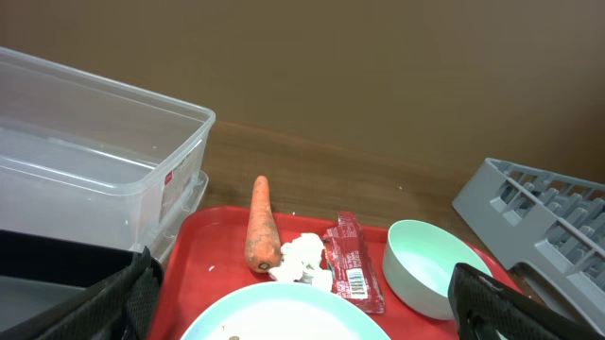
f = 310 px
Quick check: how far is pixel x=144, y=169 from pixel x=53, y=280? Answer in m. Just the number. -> 0.177
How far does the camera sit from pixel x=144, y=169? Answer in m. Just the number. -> 0.397
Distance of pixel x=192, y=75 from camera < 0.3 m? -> no
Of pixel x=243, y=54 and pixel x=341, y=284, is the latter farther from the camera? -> no
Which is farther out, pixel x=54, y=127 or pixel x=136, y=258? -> pixel x=54, y=127
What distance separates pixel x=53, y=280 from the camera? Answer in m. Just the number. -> 0.244
